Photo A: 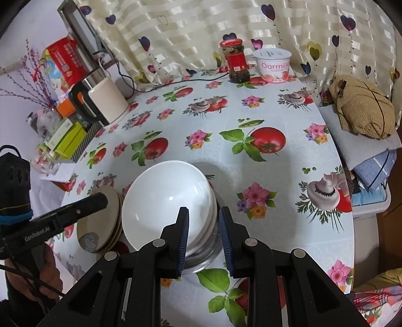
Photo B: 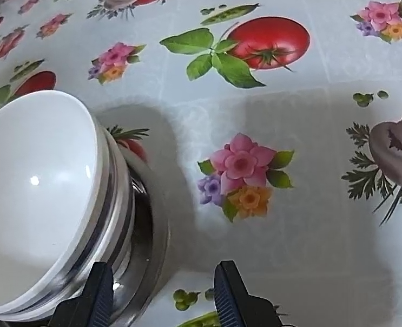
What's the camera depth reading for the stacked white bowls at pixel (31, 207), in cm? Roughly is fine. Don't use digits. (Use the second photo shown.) Eighteen centimetres
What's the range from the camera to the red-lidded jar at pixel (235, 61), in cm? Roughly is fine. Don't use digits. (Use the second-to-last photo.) Thirty-eight centimetres
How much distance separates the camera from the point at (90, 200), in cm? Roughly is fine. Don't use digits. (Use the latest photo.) Eleven centimetres
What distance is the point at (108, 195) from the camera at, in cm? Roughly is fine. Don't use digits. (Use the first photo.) Twenty-nine centimetres
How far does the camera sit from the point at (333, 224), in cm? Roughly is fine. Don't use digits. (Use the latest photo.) Seventeen centimetres
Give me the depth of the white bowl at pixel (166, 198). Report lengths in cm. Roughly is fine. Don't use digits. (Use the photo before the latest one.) Twenty centimetres
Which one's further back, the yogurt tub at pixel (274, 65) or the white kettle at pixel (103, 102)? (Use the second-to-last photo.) The white kettle
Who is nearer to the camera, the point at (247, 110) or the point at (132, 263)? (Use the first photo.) The point at (132, 263)
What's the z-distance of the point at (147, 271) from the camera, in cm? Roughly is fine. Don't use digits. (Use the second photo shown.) Sixteen centimetres
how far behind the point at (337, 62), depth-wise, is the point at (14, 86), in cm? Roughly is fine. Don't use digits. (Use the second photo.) Twelve centimetres
